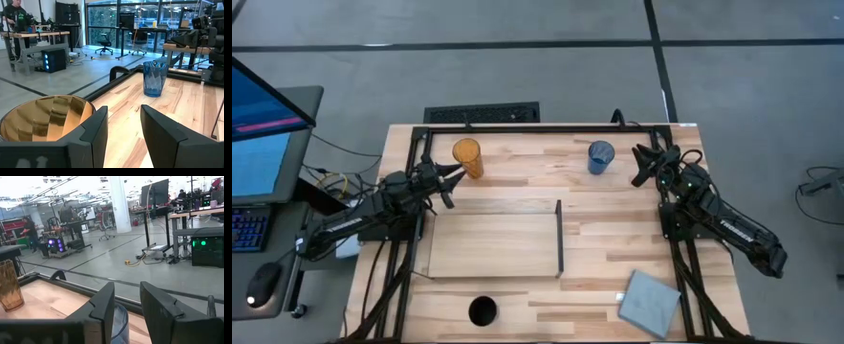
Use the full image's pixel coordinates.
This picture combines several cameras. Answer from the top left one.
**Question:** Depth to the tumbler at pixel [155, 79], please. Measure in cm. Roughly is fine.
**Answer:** 51 centimetres

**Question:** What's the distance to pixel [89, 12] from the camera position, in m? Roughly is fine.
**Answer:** 5.61 metres

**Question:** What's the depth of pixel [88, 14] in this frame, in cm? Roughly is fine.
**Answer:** 567 centimetres

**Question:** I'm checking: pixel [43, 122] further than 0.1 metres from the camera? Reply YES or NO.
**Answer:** YES

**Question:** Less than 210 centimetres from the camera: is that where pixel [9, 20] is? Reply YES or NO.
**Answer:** NO

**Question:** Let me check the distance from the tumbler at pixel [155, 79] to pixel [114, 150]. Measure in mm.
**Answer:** 289 millimetres

